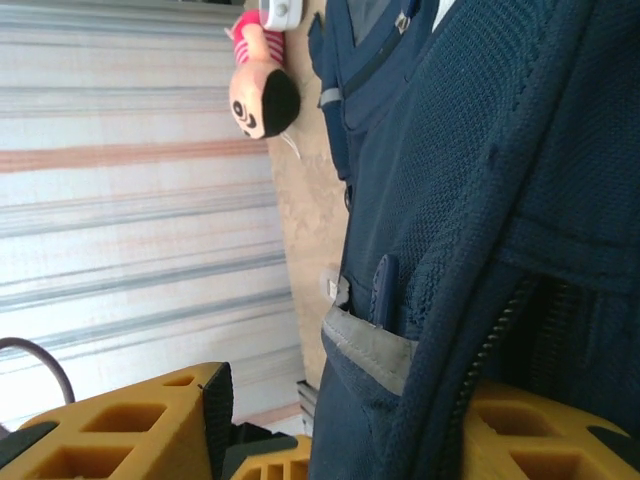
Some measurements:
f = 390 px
Which is the more distant of the spot at pixel (248, 164) and the spot at pixel (83, 441)?
The spot at pixel (248, 164).
Is it the case that the spot at pixel (513, 307) lies farther from the camera than the spot at pixel (174, 283)?
Nope.
In three-dimensional space, how far apart are the spot at pixel (248, 164) and the spot at pixel (83, 441), in cm?
Approximately 72.9 centimeters.
how far between the spot at pixel (431, 337) and the spot at pixel (612, 183)
Measure in cm.
Approximately 4.1 centimeters.
How far off is the spot at pixel (206, 232) from whoever took this picture, in cm?
Approximately 72.7 centimeters.
